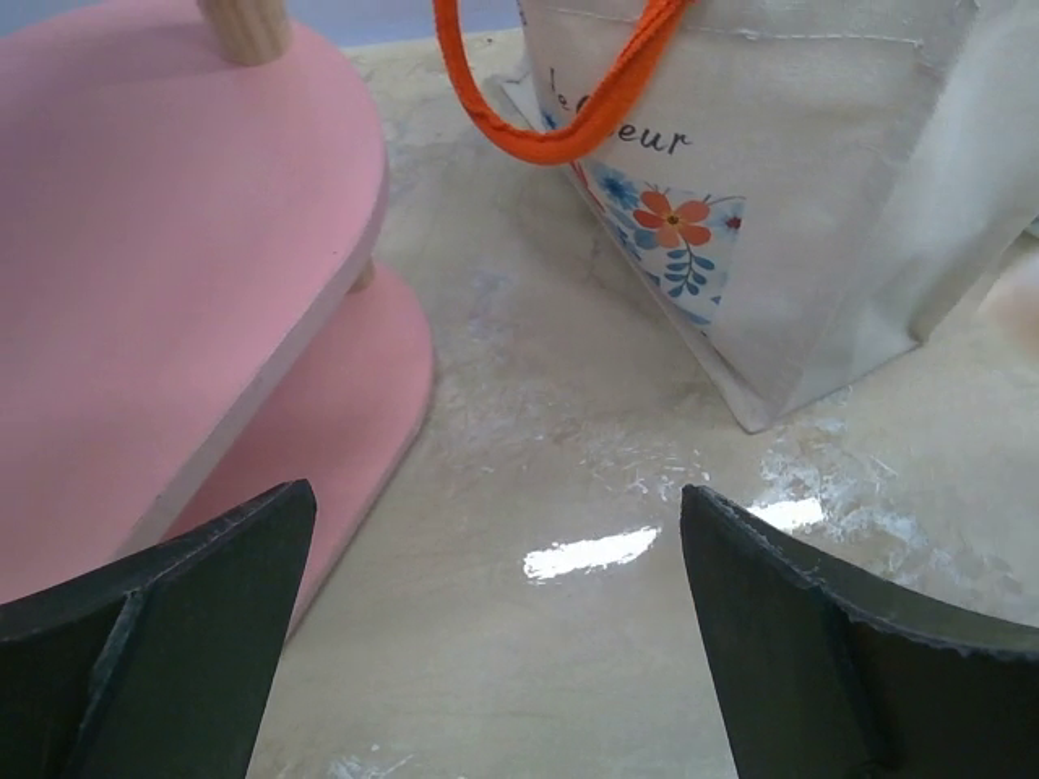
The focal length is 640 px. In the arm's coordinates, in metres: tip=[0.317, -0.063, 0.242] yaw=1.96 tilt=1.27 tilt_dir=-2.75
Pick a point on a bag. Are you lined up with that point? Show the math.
Bag: pixel (809, 171)
Going straight down, the gripper lands at: (509, 607)
Gap right in the image ≈ 0.123 m
Gap up in the image ≈ 0.150 m
Image right, in the arm's axes = (cos(yaw), sin(yaw)) = (cos(1.96), sin(1.96)) = (-0.379, 0.925)
Image up, in the arm's axes = (-sin(yaw), cos(yaw)) = (-0.925, -0.379)
Move = gap right * image right + gap up * image up = 0.123 * (-0.379, 0.925) + 0.150 * (-0.925, -0.379) = (-0.185, 0.057) m
Target = tip + move = (0.317, -0.063) + (-0.185, 0.057) = (0.132, -0.006) m
Length of the move = sqrt((-0.185)^2 + 0.057^2) = 0.194 m
Lined up (within 0.02 m)? 0.194 >= 0.02, so no
